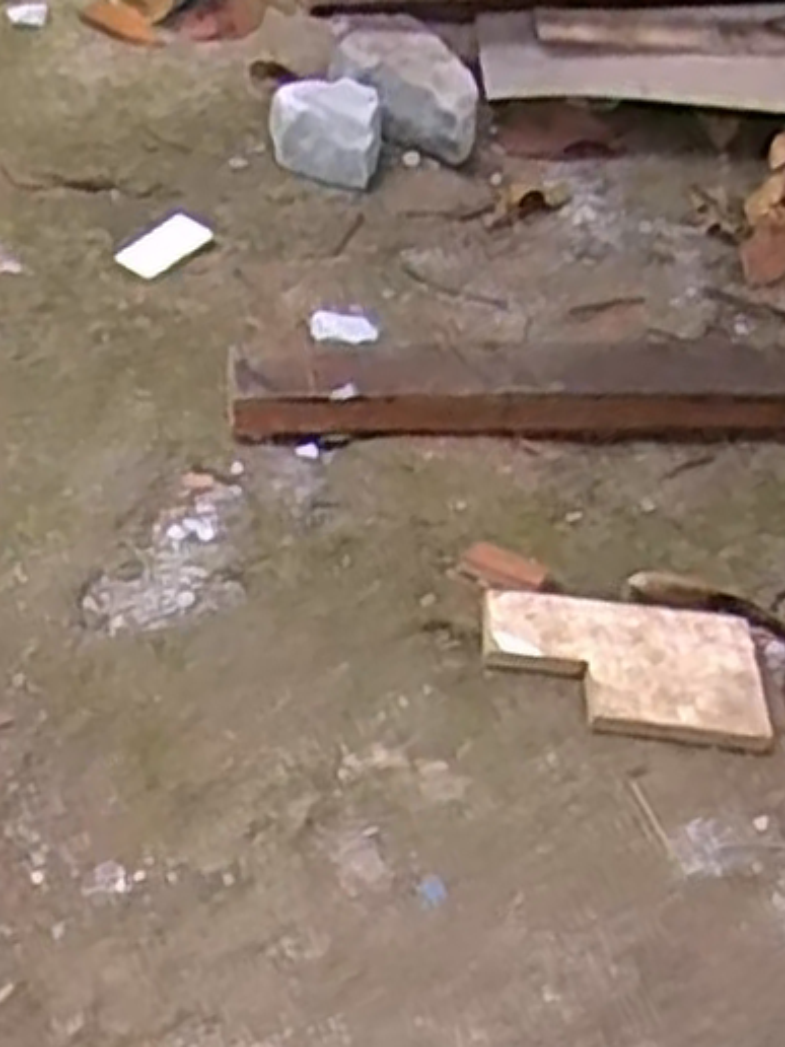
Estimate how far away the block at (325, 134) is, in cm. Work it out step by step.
Edges: (269, 135), (383, 135)
Physical size ≈ 10.4 cm
Size in pixels = 383 - 269 = 114 px
Focal length ≈ 1440 px
Depth = focal length × physical size / size in pixels = 1440 × 10.4 / 114 = 131.4 cm
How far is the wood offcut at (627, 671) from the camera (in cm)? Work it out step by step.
Edges: (480, 647), (765, 686)
Physical size ≈ 18.6 cm
Size in pixels = √((765 - 480)² + (686 - 647)²) = 288 px
Depth = focal length × physical size / size in pixels = 1440 × 18.6 / 288 = 93.0 cm
